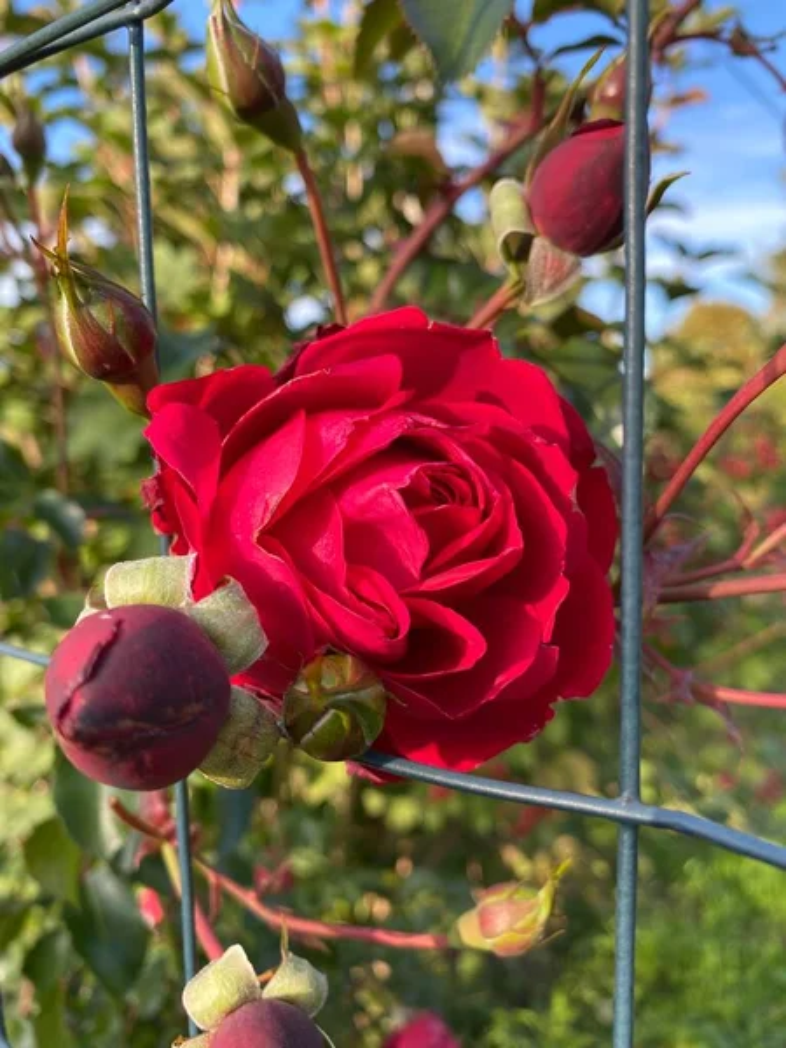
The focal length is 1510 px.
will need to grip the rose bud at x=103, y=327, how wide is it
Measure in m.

0.015 meters

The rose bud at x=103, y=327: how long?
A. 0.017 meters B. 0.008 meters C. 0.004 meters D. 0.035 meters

D. 0.035 meters

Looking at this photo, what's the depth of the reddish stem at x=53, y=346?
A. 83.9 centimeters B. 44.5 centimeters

B. 44.5 centimeters

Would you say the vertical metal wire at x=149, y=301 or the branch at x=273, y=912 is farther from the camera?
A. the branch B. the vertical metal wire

A. the branch

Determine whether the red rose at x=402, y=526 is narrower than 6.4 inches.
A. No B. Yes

B. Yes

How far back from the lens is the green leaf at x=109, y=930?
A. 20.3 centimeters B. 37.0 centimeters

B. 37.0 centimeters

